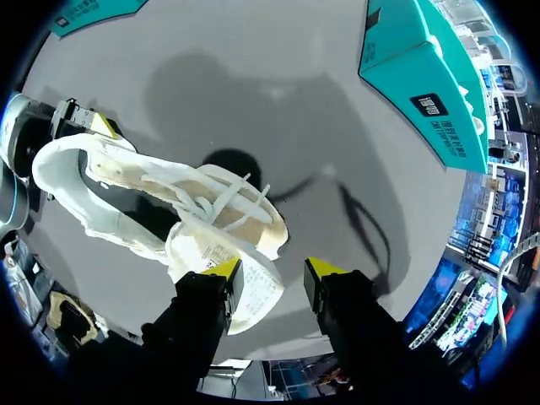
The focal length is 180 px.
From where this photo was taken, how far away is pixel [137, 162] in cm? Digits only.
16.0
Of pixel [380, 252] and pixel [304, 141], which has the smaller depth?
pixel [304, 141]
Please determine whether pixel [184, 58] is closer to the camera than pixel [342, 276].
no
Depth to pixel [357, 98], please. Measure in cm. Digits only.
21.8
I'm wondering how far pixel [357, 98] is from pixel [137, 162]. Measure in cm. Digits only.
30.7
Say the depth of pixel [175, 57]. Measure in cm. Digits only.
15.4
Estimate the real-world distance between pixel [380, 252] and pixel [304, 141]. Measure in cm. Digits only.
25.7
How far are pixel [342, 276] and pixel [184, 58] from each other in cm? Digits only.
27.6
